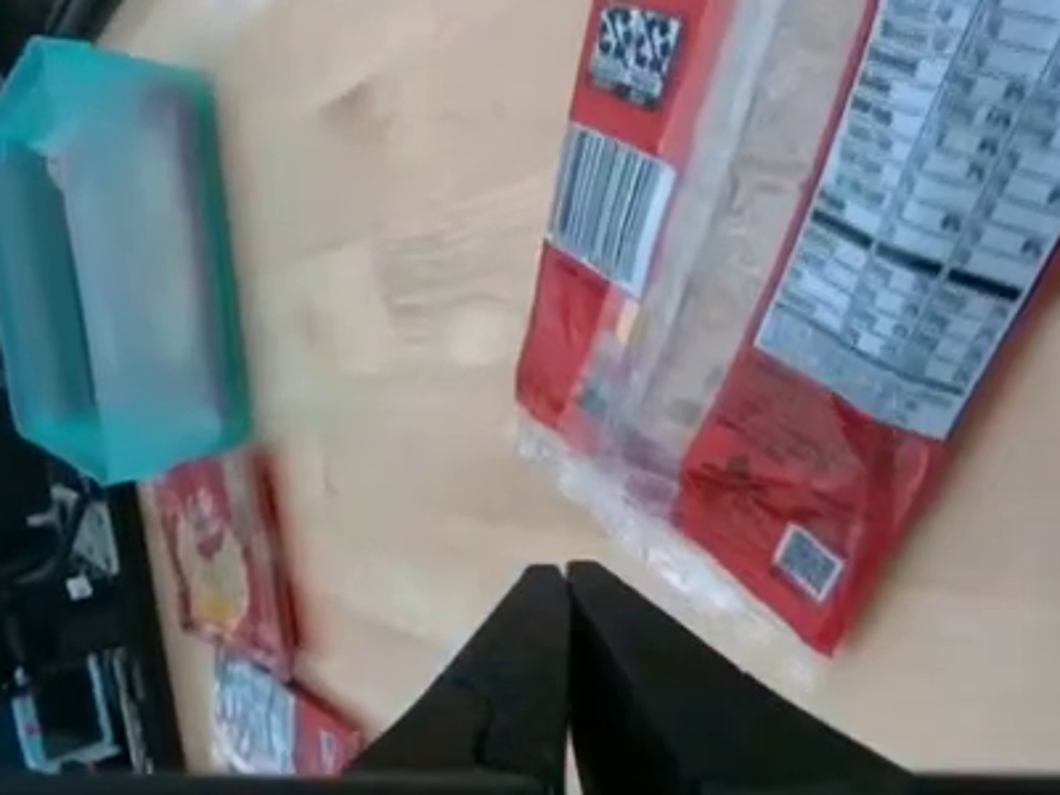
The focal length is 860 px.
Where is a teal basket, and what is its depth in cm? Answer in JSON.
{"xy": [94, 162], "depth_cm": 35.2}
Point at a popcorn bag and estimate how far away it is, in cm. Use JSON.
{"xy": [849, 125], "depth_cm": 14.8}
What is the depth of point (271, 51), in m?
0.32
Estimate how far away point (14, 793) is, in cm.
3.5
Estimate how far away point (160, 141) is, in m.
0.37
